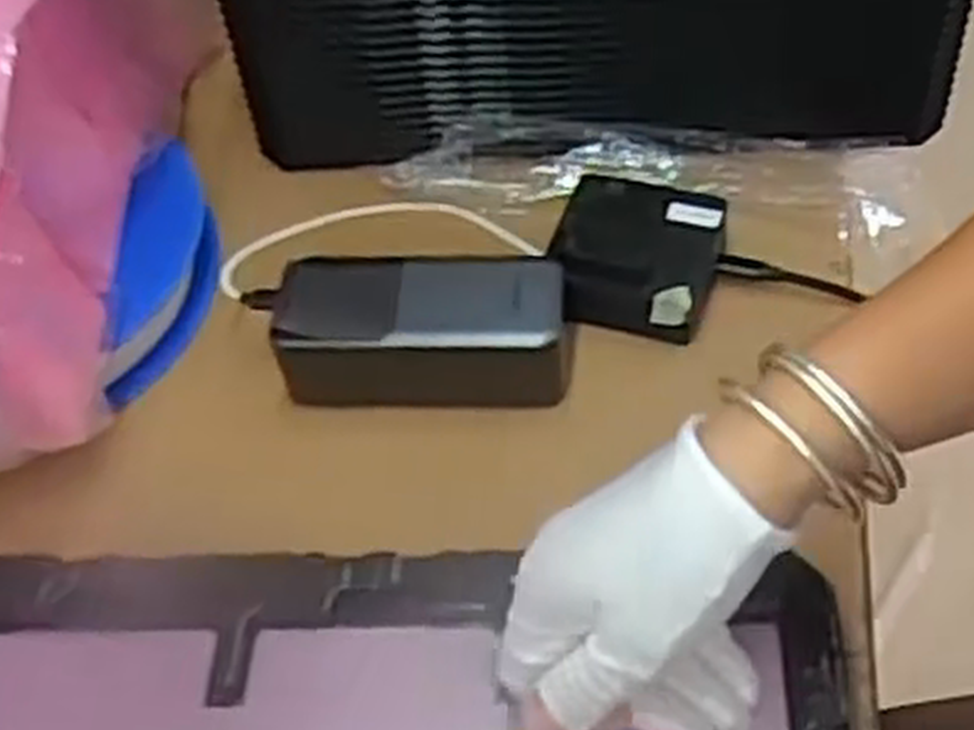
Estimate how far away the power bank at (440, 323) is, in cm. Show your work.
Endpoints: (270, 333), (572, 333)
Real size: about 14.1 cm
Size in pixels = 572 - 270 = 302 px
Focal length: about 1320 px
Depth = focal length * real size / size in pixels = 1320 * 14.1 / 302 = 61.6 cm
